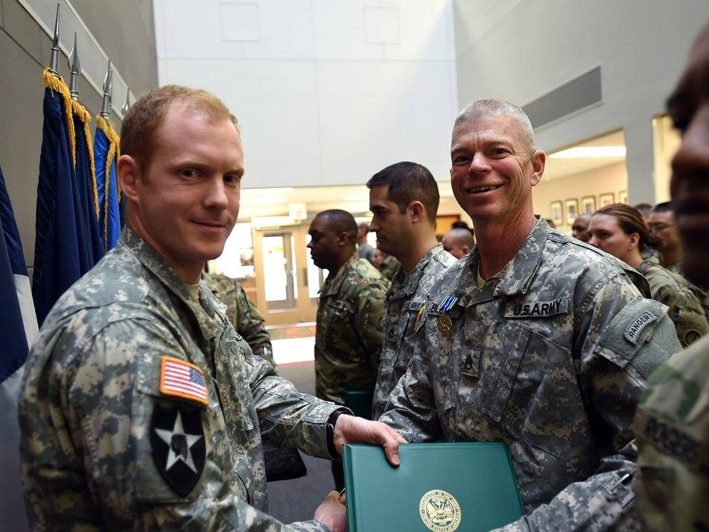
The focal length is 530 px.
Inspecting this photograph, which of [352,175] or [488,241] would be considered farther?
[352,175]

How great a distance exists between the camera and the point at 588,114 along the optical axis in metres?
6.15

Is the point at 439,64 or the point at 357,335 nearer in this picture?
the point at 357,335

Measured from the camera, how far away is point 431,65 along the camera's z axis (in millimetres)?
8829

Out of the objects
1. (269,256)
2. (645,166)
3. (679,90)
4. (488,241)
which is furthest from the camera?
(269,256)

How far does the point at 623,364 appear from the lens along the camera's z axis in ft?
3.83

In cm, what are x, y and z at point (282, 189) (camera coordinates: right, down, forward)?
(-117, -125, 862)

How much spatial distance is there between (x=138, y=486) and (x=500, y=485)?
2.68 feet

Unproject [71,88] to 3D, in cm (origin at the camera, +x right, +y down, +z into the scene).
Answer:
(-129, -81, 242)

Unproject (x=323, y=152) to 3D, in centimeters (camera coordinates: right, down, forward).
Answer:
(-49, -180, 842)

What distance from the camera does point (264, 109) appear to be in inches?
321

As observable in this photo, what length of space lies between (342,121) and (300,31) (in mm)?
1546

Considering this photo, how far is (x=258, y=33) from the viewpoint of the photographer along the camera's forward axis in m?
8.15

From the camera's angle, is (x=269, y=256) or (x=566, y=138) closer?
(x=566, y=138)

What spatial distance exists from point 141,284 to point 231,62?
776 centimetres

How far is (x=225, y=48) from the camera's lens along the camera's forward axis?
8.03 meters

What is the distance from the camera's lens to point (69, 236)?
2.15 meters

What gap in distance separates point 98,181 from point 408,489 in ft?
8.25

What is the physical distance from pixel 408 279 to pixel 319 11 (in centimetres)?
710

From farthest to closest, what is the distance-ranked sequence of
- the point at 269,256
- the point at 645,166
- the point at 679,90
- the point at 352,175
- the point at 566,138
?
the point at 269,256 → the point at 352,175 → the point at 566,138 → the point at 645,166 → the point at 679,90

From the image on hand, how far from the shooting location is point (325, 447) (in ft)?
5.13

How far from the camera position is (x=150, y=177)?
46.5 inches

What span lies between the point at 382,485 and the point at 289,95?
25.6 ft
